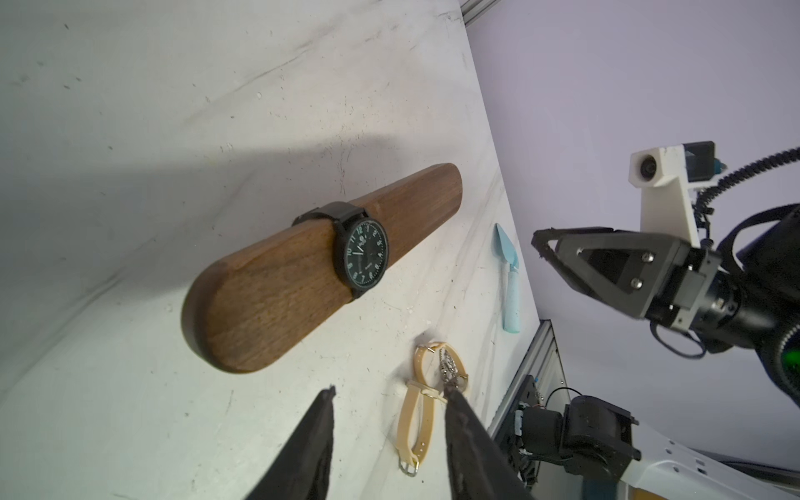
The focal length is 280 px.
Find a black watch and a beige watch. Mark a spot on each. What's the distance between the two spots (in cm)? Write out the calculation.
Black watch: at (362, 242), depth: about 16.4 cm
Beige watch: at (451, 367), depth: about 34.7 cm
Offset in the image plane: about 16.8 cm
Depth offset = 34.7 - 16.4 = 18.3 cm
Distance = sqrt(offset in the image plane^2 + depth offset^2) = sqrt(16.8^2 + 18.3^2) = 24.8 cm
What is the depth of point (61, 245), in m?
0.140
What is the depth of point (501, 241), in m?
0.529
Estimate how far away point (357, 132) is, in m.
0.311
